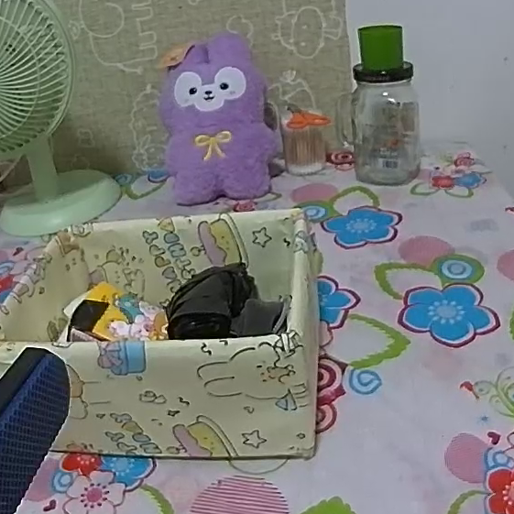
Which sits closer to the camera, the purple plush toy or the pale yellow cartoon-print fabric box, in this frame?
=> The pale yellow cartoon-print fabric box is closer to the camera.
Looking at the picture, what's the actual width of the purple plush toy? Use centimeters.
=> Probably around 13 centimetres.
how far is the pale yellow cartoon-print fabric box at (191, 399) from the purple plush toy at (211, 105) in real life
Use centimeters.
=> Around 44 centimetres, point to point.
